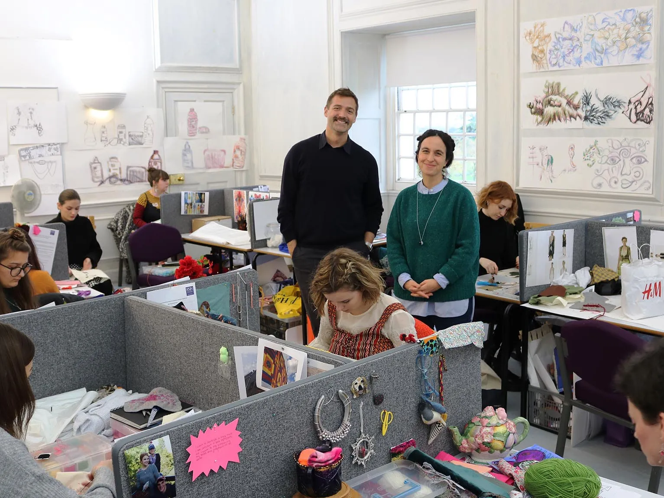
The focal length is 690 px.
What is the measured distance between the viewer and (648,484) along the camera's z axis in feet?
9.03

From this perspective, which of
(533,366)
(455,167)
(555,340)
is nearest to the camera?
(555,340)

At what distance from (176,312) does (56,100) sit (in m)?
5.14

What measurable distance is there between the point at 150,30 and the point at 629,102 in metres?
4.76

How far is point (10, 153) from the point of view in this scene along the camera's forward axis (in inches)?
253

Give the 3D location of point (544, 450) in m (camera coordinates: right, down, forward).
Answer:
(0.56, 0.53, 1.83)

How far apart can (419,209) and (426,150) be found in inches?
9.5

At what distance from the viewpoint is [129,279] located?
6981 mm

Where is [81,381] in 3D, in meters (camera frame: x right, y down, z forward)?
(-0.86, 0.46, 2.40)

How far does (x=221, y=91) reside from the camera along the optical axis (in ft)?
25.5

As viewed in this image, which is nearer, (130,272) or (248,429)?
(248,429)

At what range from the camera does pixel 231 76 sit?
7.82m

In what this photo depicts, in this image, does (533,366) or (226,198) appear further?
(226,198)

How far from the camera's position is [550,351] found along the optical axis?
336 centimetres

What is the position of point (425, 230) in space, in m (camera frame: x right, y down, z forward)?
(0.38, -0.08, 2.83)

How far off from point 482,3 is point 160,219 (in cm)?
341

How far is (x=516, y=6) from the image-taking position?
533 cm

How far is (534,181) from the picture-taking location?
5381 mm

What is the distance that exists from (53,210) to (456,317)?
5025 millimetres

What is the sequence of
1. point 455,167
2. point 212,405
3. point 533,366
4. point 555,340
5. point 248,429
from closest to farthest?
point 248,429, point 212,405, point 555,340, point 533,366, point 455,167

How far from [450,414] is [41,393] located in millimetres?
1346

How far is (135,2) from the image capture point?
278 inches

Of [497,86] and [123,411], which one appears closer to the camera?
[123,411]
